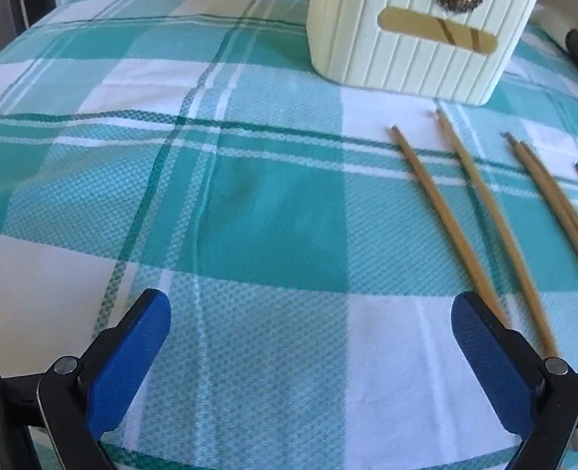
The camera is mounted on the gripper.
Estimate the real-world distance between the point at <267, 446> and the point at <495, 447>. Roughly 3.7 inches.
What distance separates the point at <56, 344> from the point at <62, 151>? Best guess: 4.5 inches.
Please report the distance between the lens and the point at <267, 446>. I'd estimate 4.0 inches.
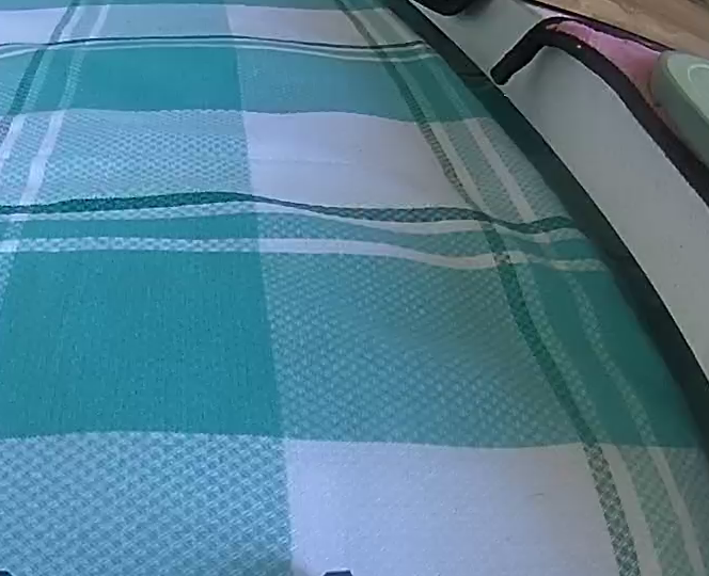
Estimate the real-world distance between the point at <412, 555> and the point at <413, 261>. Roughly 3.9 inches.
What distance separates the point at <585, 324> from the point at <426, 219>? Best guess: 2.6 inches.
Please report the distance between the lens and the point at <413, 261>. I'd estimate 8.1 inches.
